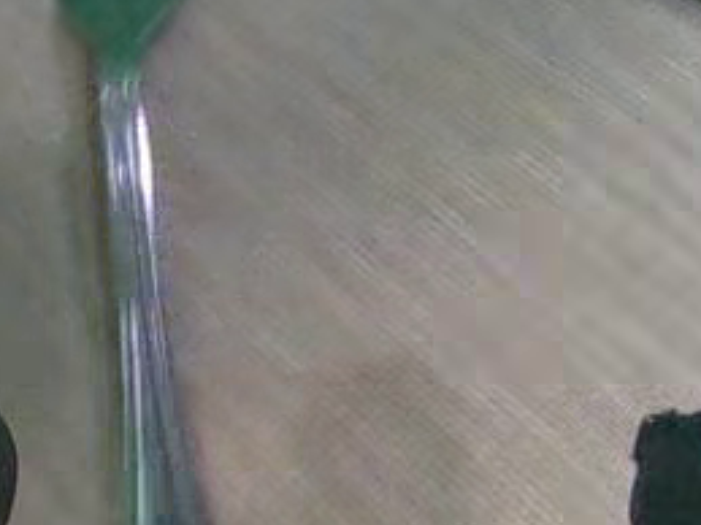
Q1. What's the depth of the silver fork @ (136, 507) in this frame?
A1. 0.165 m

Q2. Work out how far point (496, 323) is from the camera's viewpoint.
A2. 0.170 m

Q3. Point (618, 93): more than 0.1 m from the lens or not?
A3. yep

Q4. the depth at point (596, 12)?
A4. 0.186 m

Q5. Quick one: depth of point (55, 391)?
A5. 0.173 m

Q6. What is the direct line distance between point (412, 350) and the silver fork @ (136, 507)?
A6. 0.049 m

